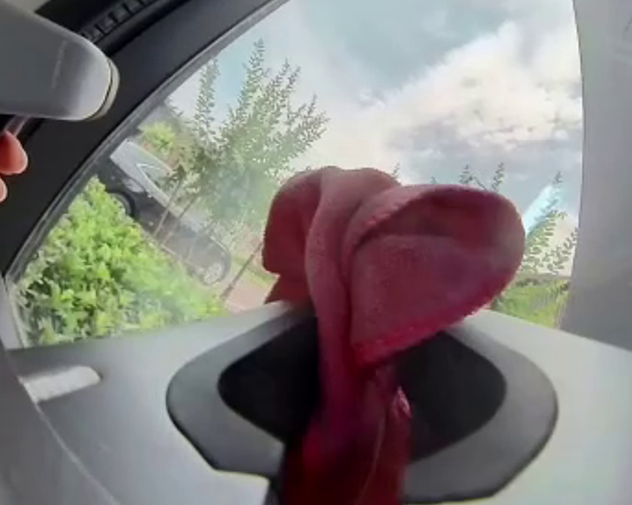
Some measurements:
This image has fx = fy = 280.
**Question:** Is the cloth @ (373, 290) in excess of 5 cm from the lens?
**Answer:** yes

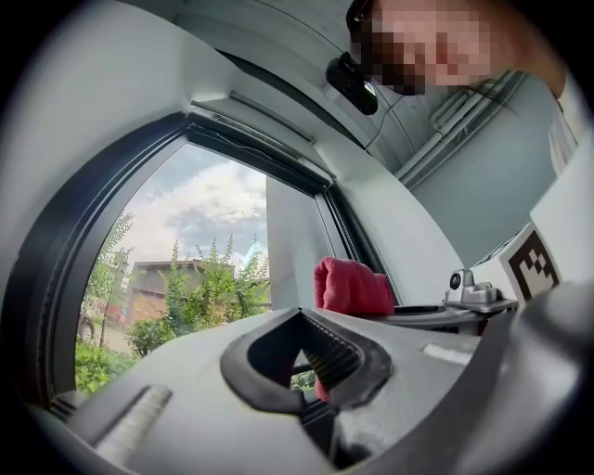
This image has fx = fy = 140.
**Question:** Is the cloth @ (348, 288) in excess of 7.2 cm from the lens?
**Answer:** yes

